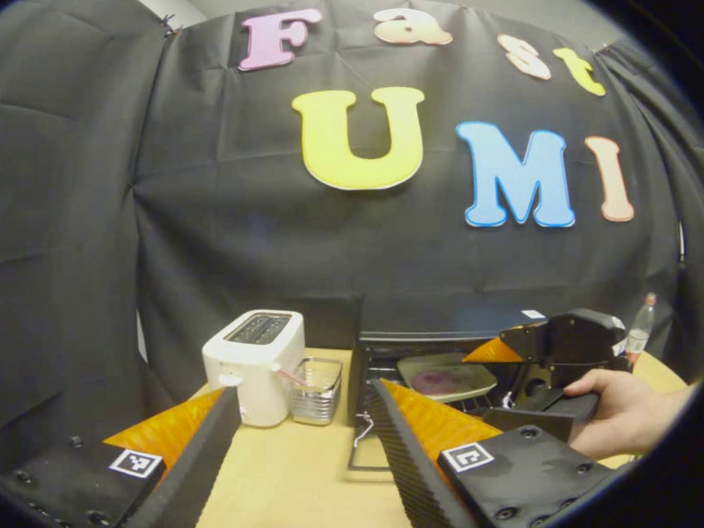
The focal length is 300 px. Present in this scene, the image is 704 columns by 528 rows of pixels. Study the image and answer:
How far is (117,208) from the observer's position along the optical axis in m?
0.554

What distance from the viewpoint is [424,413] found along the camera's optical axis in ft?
0.359

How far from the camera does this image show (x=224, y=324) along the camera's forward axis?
756 mm

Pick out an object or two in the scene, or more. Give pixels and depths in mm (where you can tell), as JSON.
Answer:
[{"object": "white toaster", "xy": [254, 364], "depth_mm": 381}, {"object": "small wire basket", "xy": [316, 388]}, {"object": "bottle", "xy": [637, 333]}]

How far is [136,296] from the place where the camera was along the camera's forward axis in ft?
2.051

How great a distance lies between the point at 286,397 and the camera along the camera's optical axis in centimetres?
42.9

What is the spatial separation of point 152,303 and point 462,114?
1082 millimetres

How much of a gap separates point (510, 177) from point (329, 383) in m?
0.722

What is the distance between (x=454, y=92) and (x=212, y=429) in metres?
0.920

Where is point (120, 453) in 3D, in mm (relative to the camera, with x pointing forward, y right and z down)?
(50, -68, 71)

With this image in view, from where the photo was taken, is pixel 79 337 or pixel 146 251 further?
pixel 146 251

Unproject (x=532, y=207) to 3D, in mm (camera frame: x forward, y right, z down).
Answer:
(686, 517, -171)

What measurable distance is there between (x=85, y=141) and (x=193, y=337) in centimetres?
69.2

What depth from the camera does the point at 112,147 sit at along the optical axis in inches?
20.15

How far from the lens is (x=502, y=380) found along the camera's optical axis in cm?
42.1

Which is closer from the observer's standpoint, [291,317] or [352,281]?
[291,317]

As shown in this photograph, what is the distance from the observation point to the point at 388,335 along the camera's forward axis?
16.00 inches
